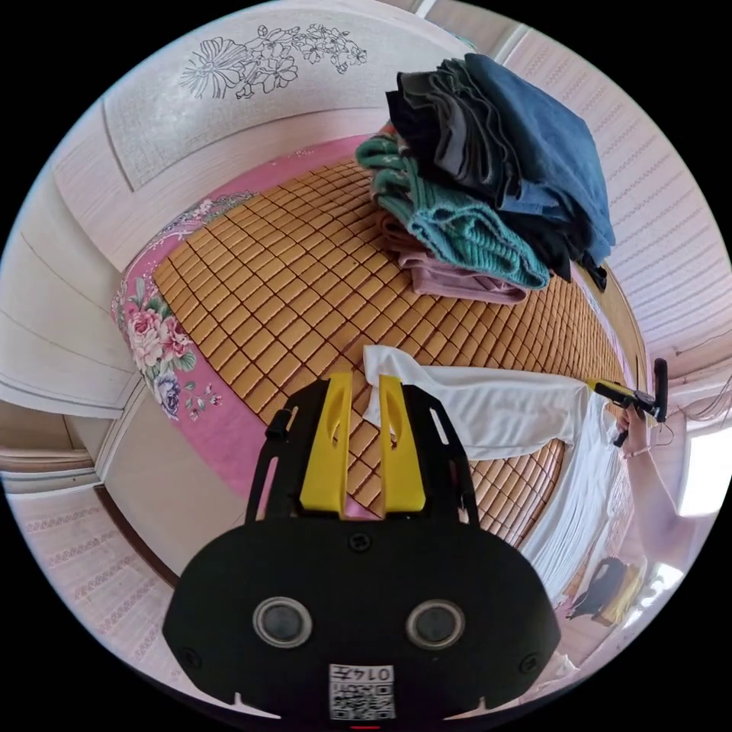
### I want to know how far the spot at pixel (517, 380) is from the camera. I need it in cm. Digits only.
30.5

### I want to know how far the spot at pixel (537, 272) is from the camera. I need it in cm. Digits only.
22.2

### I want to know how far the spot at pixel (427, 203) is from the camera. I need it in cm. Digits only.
16.5

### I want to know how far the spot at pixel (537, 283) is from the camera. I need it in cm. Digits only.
24.3

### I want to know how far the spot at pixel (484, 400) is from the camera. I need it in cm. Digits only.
28.4

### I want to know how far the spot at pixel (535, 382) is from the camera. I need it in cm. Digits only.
31.7

